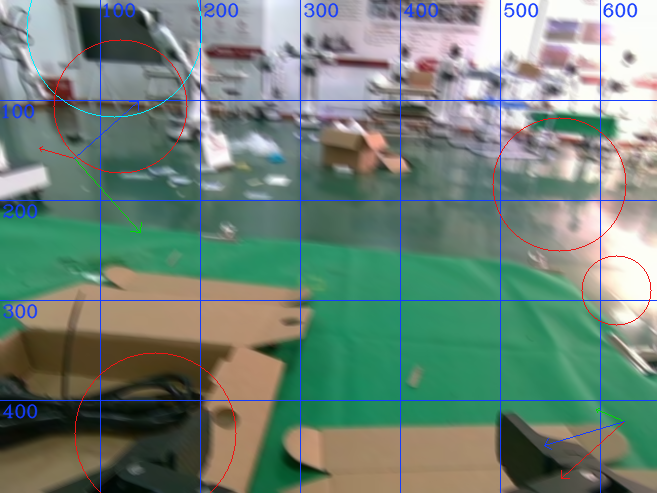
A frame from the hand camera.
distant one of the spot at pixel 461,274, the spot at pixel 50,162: spot at pixel 50,162
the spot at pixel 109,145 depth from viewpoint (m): 4.28
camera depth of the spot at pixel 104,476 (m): 0.10
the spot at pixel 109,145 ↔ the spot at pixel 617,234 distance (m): 4.81
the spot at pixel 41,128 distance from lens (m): 4.67
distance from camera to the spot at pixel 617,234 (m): 2.98
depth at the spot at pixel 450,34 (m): 5.28
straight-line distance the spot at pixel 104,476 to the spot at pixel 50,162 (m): 4.44
